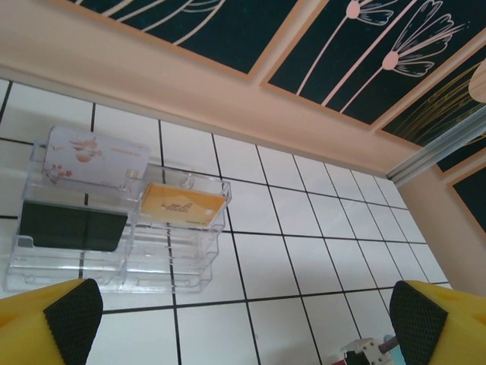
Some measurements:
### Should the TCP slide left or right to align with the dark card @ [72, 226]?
Going by the photo, left.

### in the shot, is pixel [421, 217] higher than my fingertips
Yes.

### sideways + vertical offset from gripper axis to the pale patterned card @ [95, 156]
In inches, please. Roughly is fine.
It's 5 in to the left and 1 in down in the gripper's frame.

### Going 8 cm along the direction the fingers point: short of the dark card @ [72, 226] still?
yes

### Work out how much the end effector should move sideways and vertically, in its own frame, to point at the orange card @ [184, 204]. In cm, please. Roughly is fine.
The in-plane displacement from the gripper axis to the orange card @ [184, 204] amounts to 6 cm to the left and 9 cm down.

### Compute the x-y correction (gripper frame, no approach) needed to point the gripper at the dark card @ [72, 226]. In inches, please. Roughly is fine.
Aligning the claw with the dark card @ [72, 226] in the gripper's own frame takes 6 in to the left and 3 in down.

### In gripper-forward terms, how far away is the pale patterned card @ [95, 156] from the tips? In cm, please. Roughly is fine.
19 cm ahead.

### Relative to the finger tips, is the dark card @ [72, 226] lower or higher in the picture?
The dark card @ [72, 226] is higher in the picture.

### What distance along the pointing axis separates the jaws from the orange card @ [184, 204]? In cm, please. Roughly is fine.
Something like 21 cm.

